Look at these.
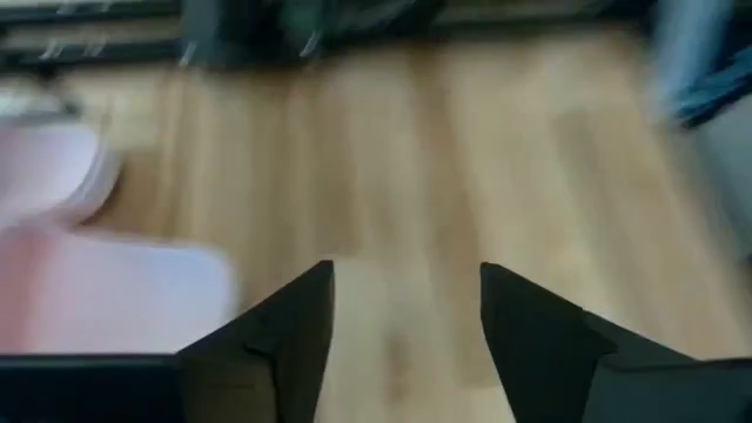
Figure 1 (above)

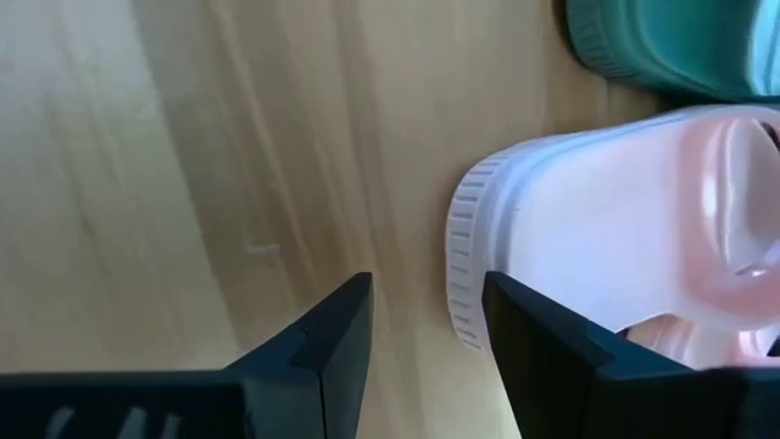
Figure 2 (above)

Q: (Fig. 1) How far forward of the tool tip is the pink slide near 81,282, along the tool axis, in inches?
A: 5.6 inches
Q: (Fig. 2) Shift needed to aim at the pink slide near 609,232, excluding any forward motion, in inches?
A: Right by 2.5 inches; up by 0.1 inches
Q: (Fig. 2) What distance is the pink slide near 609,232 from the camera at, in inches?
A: 5.4 inches
